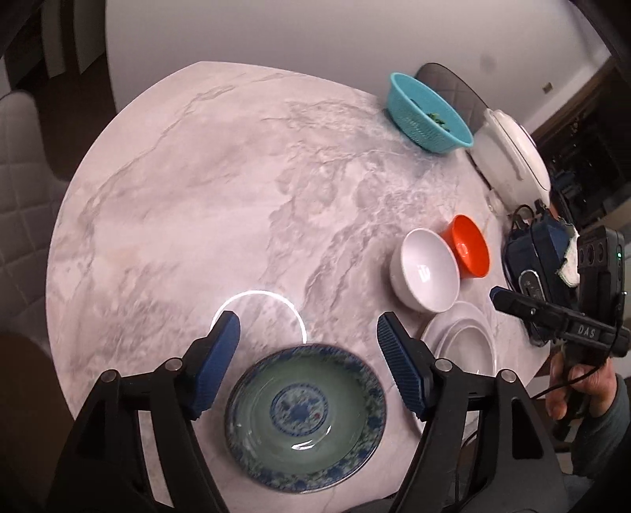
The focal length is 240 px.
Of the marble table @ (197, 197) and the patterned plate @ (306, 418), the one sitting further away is the marble table.
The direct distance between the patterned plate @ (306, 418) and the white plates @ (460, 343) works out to ten inches.
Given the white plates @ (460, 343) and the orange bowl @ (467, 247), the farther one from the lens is the orange bowl.
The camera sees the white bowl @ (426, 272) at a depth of thirteen inches.
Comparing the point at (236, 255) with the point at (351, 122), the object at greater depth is the point at (351, 122).
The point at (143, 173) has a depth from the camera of ten inches.
